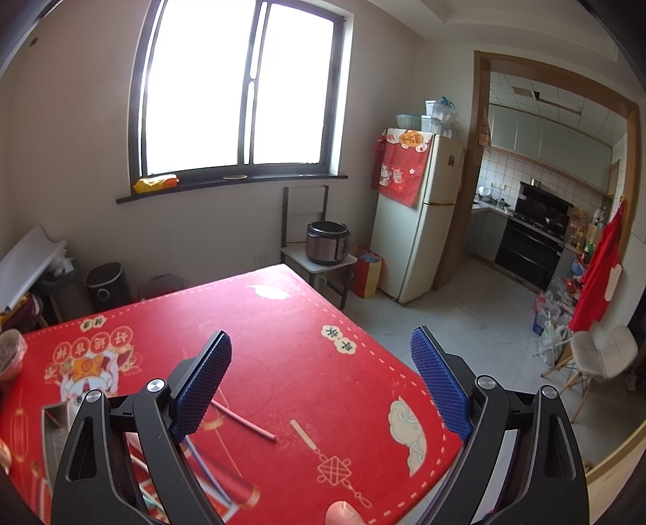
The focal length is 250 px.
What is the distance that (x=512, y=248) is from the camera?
8.304ft

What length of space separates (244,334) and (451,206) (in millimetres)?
1854

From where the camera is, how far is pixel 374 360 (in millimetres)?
539

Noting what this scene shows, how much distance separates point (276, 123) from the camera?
145.4 cm

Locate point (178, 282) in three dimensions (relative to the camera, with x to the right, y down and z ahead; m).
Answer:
(-0.811, 0.082, 1.279)

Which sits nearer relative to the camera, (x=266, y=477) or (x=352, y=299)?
(x=266, y=477)

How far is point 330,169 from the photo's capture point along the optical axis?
71.41 inches

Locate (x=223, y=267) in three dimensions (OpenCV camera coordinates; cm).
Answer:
(-61.5, -0.8, 152.6)

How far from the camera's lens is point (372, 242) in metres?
2.079

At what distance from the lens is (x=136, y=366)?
42.4 centimetres

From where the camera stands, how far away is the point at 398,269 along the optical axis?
1.909 meters

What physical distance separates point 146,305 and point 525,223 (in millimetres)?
3598

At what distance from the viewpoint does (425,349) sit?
10.3cm

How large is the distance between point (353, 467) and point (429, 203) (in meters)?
1.637

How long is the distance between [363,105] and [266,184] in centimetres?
99.2

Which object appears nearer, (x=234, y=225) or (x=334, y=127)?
(x=234, y=225)

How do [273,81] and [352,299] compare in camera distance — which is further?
[352,299]

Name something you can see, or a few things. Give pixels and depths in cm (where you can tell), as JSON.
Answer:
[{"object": "blue chopstick", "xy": [206, 470]}, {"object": "pink chopstick", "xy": [244, 422], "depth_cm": 37.1}]
